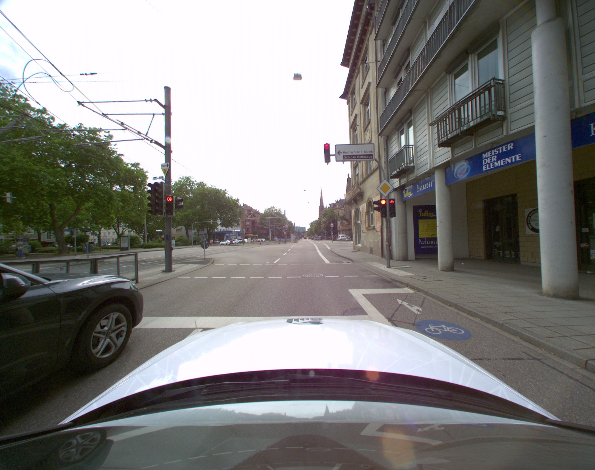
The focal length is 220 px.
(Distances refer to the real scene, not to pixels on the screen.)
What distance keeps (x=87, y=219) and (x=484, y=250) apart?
84813 millimetres

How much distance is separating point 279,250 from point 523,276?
19632 millimetres

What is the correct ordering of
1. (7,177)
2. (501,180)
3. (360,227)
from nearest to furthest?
(501,180), (360,227), (7,177)

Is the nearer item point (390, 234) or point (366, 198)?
point (390, 234)

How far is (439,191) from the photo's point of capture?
8467 millimetres

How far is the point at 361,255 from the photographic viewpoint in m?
15.8

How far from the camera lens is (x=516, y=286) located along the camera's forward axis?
5.55m

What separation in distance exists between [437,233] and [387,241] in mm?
4266

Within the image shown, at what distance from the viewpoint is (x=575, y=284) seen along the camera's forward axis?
5591mm

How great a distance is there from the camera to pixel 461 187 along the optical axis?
12.1 m

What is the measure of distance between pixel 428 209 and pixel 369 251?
5.39m

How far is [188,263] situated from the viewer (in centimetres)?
1225

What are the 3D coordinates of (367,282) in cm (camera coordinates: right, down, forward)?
(206, 150, 695)

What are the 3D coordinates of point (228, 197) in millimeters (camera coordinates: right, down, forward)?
(-24507, -12147, 74757)

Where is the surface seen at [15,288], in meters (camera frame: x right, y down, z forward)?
(-2.33, 0.44, 1.82)

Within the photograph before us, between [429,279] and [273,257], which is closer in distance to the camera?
[429,279]

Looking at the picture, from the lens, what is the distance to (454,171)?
25.6ft

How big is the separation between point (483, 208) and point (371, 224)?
21.7ft

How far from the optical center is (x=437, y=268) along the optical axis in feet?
29.0

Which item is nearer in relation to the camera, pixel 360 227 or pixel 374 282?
pixel 374 282

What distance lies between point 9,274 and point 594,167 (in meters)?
12.7

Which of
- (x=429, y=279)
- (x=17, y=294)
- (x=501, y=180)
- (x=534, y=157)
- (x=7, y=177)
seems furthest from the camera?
(x=7, y=177)

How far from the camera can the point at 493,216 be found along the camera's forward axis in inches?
474
